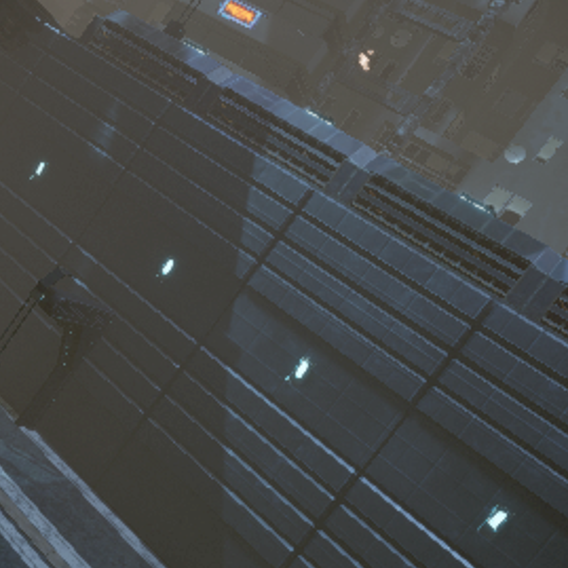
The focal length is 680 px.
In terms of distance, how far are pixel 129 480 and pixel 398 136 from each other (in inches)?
794

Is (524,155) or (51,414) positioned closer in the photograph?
(51,414)

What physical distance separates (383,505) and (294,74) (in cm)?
2132

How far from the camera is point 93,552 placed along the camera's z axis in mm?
17871

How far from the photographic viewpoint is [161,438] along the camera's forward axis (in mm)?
20903

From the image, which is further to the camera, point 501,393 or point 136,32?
point 136,32

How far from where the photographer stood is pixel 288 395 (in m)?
20.6

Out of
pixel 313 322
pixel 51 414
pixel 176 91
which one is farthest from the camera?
pixel 176 91

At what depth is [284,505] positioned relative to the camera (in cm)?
1982

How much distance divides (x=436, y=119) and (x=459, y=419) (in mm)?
20448

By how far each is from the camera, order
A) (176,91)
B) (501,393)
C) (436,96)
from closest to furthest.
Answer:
(501,393)
(176,91)
(436,96)

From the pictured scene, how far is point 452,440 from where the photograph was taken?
19.5 m

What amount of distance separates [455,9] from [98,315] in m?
24.9

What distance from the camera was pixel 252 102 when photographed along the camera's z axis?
75.3 feet

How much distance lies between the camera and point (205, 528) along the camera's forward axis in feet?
66.8

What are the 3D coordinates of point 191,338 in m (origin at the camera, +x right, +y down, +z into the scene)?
(-3.07, 1.74, 21.35)

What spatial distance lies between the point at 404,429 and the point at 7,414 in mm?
12549

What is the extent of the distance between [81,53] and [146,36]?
2535 millimetres

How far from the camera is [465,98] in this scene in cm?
3564

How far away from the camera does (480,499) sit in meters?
19.1

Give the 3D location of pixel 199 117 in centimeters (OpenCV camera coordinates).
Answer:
(-304, -577, 2317)

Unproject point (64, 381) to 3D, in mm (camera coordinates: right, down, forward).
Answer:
(-7404, 3260, 21666)

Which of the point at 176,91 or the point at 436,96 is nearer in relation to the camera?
the point at 176,91
